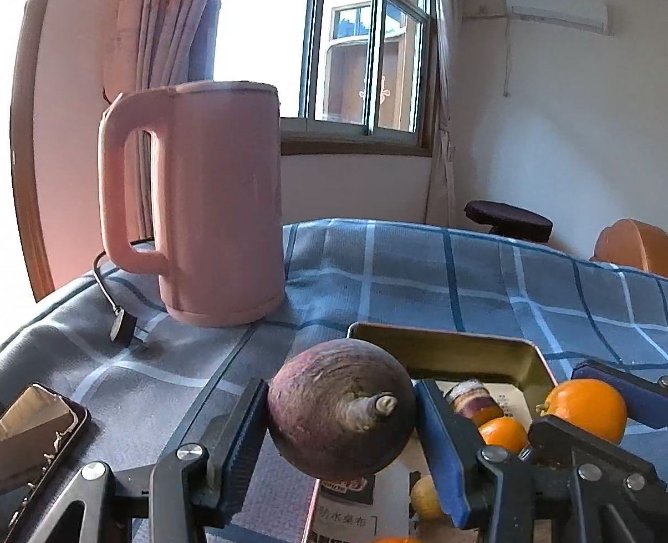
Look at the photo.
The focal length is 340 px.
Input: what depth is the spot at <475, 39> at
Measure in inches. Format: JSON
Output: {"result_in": 82.1}
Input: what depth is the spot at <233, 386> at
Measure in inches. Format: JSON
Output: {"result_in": 9.0}
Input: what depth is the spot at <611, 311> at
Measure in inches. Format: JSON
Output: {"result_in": 14.6}
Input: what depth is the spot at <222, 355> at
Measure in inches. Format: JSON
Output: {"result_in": 10.5}
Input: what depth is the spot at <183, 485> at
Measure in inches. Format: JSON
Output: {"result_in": 2.4}
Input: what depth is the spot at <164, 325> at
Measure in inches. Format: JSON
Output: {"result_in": 12.0}
